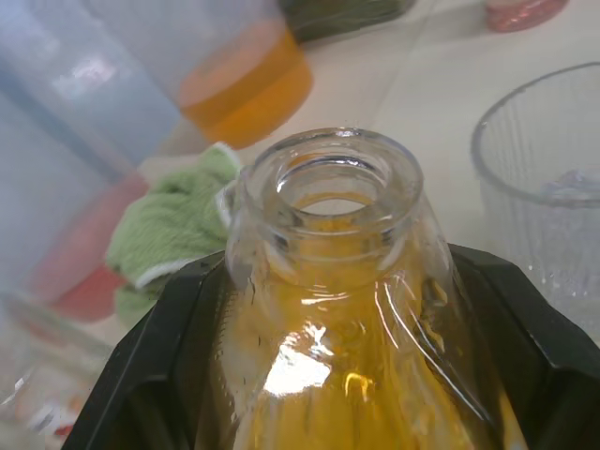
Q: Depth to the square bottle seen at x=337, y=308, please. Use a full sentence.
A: Along the camera's viewing axis, the square bottle seen at x=337, y=308 is 7.2 centimetres out.
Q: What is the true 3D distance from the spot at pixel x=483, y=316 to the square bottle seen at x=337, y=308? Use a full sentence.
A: The distance from the spot at pixel x=483, y=316 to the square bottle seen at x=337, y=308 is 2.7 centimetres.
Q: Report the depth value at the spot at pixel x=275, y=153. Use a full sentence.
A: The spot at pixel x=275, y=153 has a depth from the camera of 8.6 centimetres.
